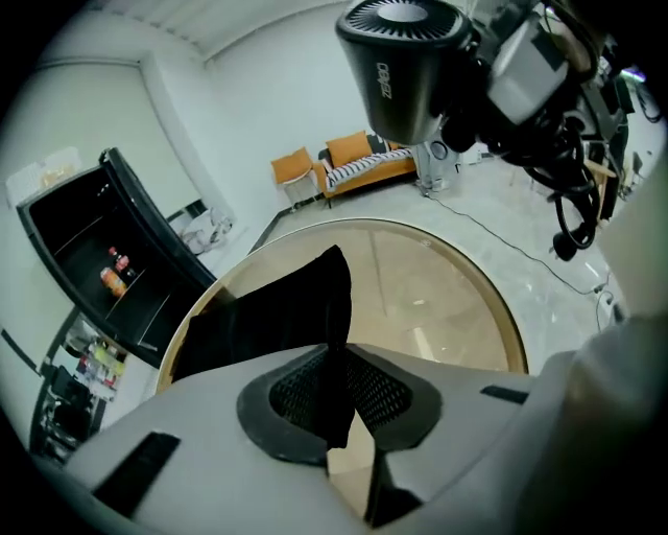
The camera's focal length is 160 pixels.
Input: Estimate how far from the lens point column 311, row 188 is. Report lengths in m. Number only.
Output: 2.14
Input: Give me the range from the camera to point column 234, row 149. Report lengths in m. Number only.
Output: 1.41
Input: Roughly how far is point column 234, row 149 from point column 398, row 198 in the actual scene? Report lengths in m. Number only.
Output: 1.92
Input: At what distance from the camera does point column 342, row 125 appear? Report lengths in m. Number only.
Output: 1.65
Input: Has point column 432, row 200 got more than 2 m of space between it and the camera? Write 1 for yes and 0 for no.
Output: 0
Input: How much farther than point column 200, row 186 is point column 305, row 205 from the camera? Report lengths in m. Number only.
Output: 1.18
